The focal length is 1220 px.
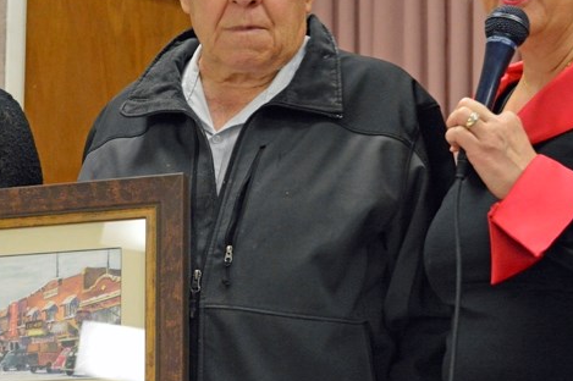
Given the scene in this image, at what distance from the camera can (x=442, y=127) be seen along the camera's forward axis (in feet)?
6.61

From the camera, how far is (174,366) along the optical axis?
68.5 inches

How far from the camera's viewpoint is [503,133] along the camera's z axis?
1642 millimetres

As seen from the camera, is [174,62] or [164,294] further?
[174,62]

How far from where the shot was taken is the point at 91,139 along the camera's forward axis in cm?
219

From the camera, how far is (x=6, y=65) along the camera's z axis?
13.5 feet

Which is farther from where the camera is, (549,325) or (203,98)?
(203,98)

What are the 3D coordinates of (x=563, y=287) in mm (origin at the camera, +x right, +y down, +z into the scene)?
(382, 134, 1707)

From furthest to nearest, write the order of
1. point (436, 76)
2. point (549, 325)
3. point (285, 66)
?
1. point (436, 76)
2. point (285, 66)
3. point (549, 325)

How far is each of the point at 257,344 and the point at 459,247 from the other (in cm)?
33

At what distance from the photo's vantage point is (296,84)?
1.99 metres

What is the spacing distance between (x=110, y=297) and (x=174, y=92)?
41cm

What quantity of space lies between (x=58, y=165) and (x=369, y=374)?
2.73 meters

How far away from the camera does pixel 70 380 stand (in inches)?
70.9

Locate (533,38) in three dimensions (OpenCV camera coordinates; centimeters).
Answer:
(37, -23, 186)

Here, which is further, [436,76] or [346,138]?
[436,76]

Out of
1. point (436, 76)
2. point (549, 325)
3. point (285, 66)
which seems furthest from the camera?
point (436, 76)

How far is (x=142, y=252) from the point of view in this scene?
5.89ft

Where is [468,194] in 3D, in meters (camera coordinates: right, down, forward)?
(0.27, 0.01, 1.83)

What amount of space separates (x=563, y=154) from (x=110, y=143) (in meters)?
0.78

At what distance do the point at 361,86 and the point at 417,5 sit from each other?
2619mm

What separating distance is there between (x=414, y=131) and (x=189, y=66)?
0.44m

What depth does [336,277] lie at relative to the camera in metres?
1.85
